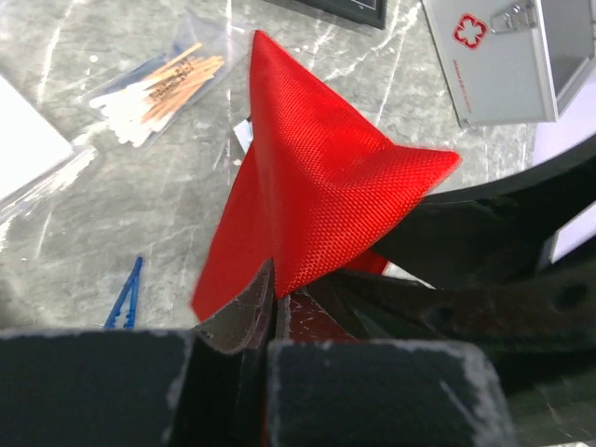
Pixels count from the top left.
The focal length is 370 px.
[request] Estimate how far from the lens the spot at [467, 409] is.
[reply] Around 3.0 cm.
[request] What's the z-distance of the spot at [366, 102] from the camera?
[reply] That's 39.6 cm.
[request] What distance is there between the spot at [467, 409] and the spot at [366, 102]?
[reply] It's about 40.0 cm.
[request] For the log: distance between the spot at [118, 366] and the spot at [27, 299]?
[reply] Straight line: 27.3 cm.
[request] Range to the spot at [27, 299]?
[reply] It's roughly 24.5 cm from the lens.
[request] How far away does the spot at [172, 286] sit from the point where this was shot?
[reply] Close to 30.2 cm.
[request] what is distance of the spot at [118, 366] to the camera
[reply] It's 3.2 cm away.
